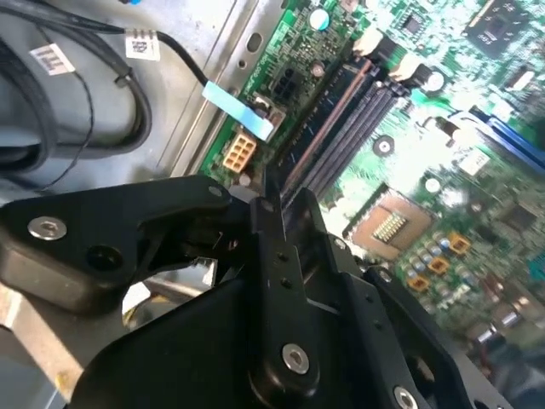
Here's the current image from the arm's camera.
Question: ok so the spot at pixel column 413, row 13 and the spot at pixel column 442, row 224, which one is further away from the camera in this shot
Answer: the spot at pixel column 442, row 224

Question: How far would I have to move to get from the spot at pixel column 413, row 13 to the spot at pixel column 278, row 242 in a straight line?
Answer: 126 mm

Question: What is the depth value of the spot at pixel column 461, row 246?
Answer: 212 mm

Question: Is the distance from the camera to the spot at pixel column 33, row 313 greater than the distance to the spot at pixel column 278, row 242?
Answer: no

